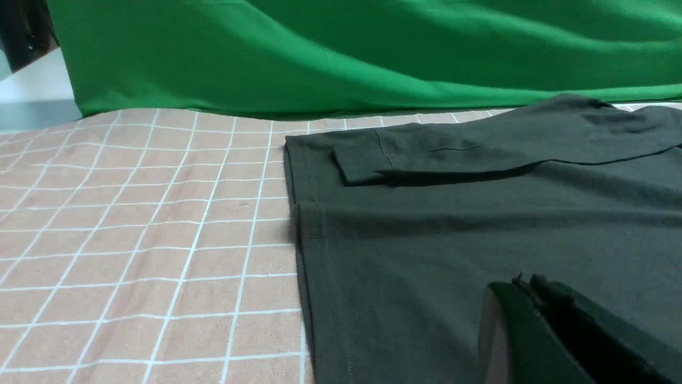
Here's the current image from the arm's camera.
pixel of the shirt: (x=479, y=224)
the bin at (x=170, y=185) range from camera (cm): not in view
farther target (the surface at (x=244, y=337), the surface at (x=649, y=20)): surface at (x=649, y=20)
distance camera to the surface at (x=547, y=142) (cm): 55
